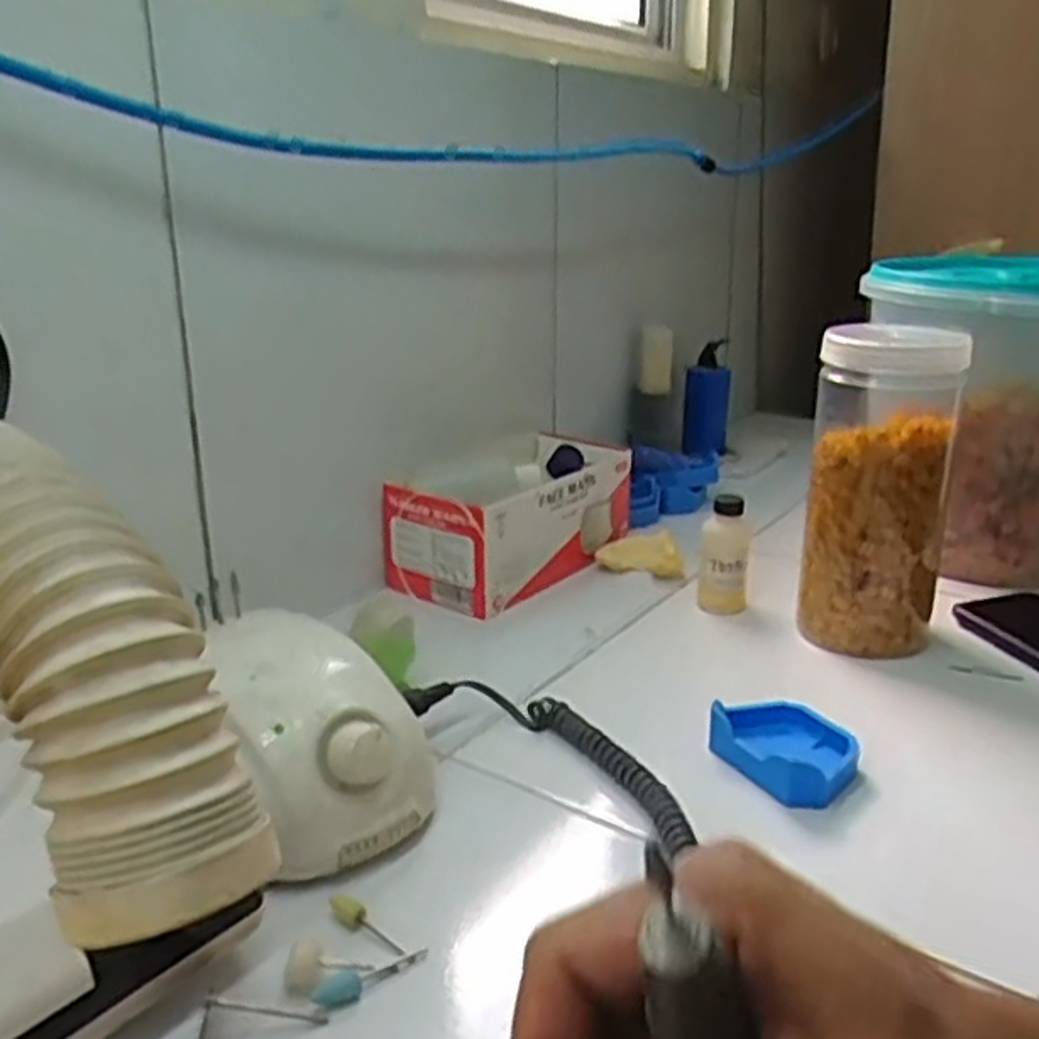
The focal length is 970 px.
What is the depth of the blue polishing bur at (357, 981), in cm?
39.0
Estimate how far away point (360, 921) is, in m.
0.41
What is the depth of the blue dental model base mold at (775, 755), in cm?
53.2
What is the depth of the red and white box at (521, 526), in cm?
79.3
